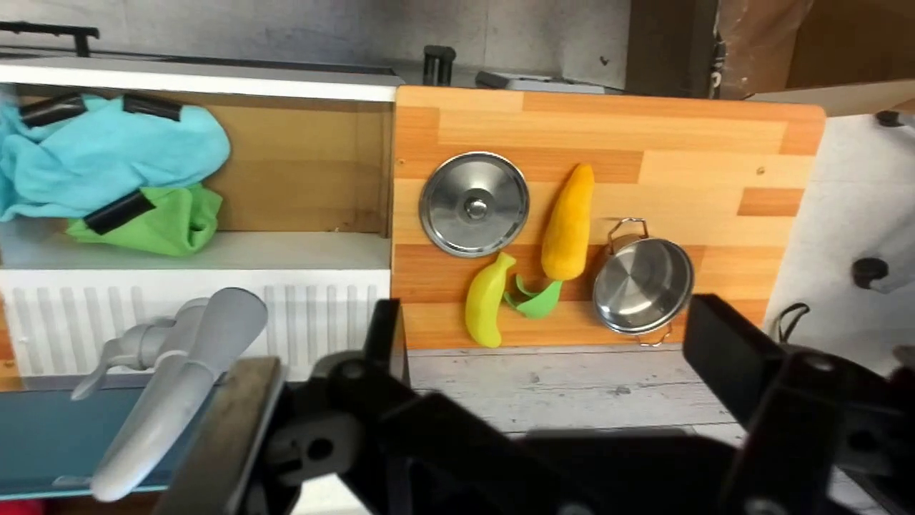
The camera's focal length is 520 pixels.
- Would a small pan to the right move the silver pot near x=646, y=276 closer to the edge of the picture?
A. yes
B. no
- B
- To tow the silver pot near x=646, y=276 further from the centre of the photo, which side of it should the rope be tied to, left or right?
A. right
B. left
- A
